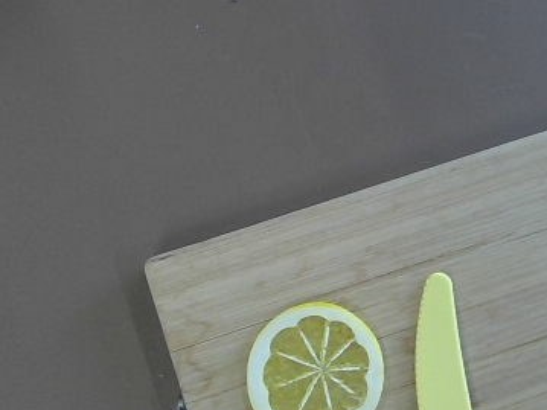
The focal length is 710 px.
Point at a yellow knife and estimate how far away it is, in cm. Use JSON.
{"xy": [444, 406], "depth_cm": 30.0}
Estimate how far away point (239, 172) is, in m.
0.323
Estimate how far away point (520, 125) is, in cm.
33.6
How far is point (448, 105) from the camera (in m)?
0.334
